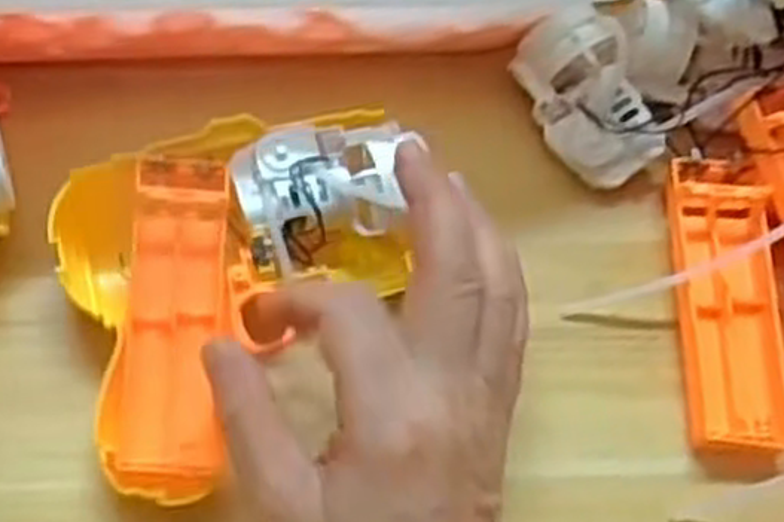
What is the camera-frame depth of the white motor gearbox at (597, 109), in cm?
43.0
